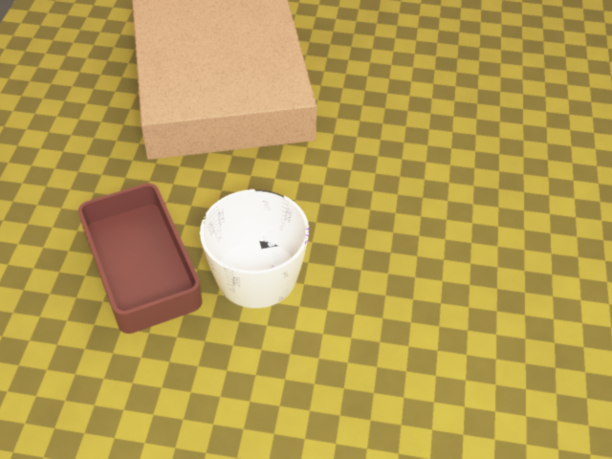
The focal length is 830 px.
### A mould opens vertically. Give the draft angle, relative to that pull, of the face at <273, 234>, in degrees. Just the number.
10

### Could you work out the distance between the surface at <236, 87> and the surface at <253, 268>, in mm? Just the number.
153

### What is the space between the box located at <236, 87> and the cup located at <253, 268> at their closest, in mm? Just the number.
88

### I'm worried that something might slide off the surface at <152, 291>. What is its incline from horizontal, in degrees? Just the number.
0

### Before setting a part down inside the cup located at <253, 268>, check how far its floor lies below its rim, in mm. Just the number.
44

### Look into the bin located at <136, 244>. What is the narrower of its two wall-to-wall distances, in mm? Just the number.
52

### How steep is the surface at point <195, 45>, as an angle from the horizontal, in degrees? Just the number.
0

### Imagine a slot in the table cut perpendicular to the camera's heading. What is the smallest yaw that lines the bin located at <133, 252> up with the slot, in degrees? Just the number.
66

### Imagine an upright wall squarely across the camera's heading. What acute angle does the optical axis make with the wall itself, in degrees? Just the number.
39

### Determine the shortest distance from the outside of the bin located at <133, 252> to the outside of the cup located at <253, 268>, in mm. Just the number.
10

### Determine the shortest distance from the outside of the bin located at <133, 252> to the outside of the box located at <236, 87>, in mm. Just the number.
45

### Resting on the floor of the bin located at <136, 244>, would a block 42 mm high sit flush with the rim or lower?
No

